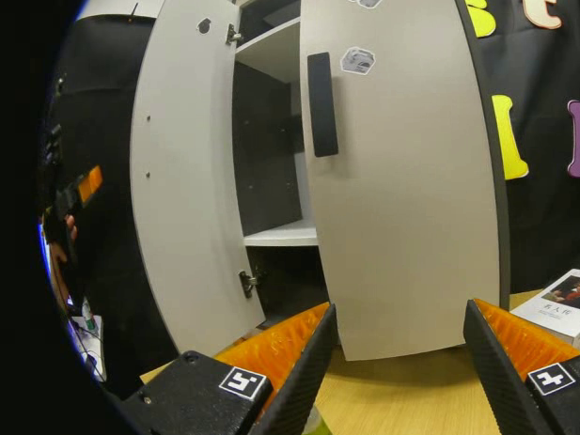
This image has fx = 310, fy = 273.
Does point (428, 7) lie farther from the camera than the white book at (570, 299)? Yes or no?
no
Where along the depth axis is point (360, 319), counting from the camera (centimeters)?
I'd say 37.7 centimeters.
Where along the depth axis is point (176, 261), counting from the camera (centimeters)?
51.4 centimeters, roughly.
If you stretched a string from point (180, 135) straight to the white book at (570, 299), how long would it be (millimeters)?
856 millimeters
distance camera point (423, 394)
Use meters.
Close to 0.400 meters.
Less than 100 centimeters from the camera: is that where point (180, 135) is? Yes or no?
yes
